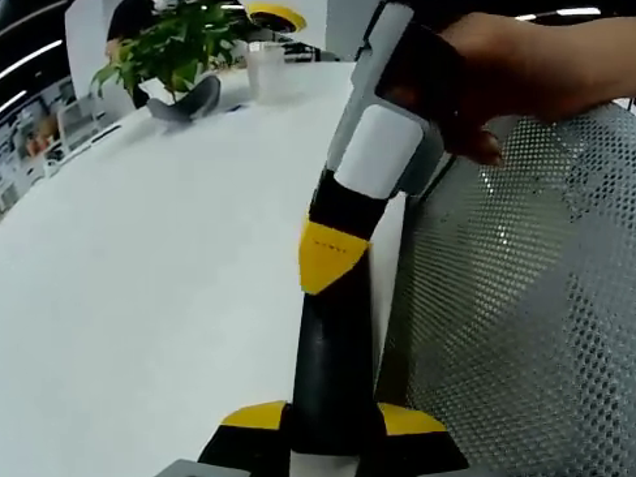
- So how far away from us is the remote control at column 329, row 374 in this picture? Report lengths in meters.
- 0.107 m.
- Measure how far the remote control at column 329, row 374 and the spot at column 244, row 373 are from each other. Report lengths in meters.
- 0.054 m.
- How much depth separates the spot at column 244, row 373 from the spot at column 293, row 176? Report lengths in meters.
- 0.150 m.
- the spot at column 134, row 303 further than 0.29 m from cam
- No.
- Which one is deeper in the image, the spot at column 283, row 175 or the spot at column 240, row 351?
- The spot at column 283, row 175.
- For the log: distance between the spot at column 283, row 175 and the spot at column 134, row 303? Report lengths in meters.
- 0.191 m.
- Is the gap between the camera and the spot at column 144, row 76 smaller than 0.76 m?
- Yes.
